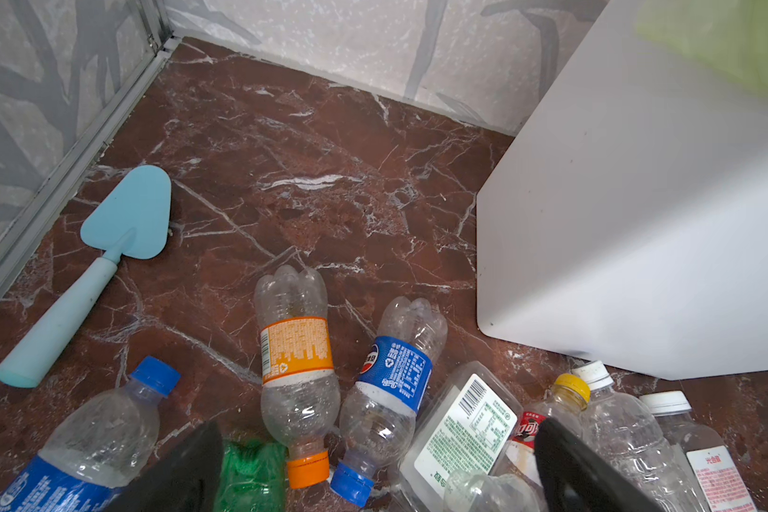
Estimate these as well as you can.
more remote of the blue-capped bottle at (382, 402) and the green bottle at (250, 498):
The blue-capped bottle.
the blue-capped bottle at (382, 402) real width:
6cm.
measured depth of the light-blue trowel:
30cm.
